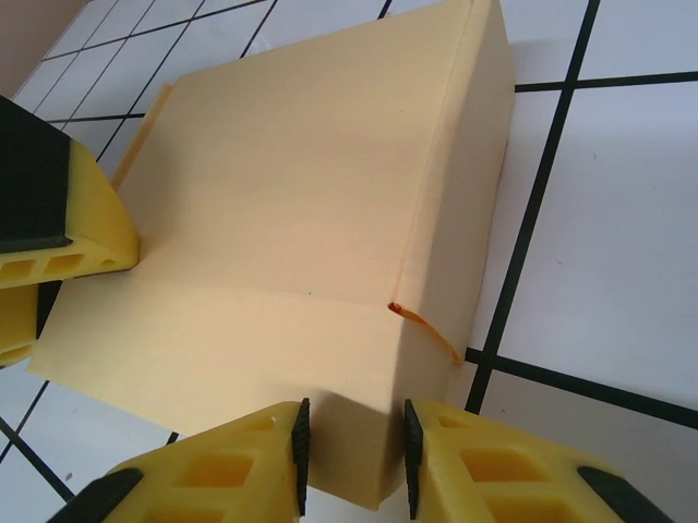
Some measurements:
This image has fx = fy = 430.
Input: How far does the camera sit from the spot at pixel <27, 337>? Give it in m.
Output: 0.163 m
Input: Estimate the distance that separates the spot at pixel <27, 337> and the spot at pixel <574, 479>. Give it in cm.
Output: 18.5 cm
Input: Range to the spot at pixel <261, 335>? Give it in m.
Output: 0.108 m
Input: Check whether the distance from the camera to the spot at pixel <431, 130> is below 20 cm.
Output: yep
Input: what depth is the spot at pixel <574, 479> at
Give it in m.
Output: 0.059 m
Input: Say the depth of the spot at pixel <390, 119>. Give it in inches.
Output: 4.6 in
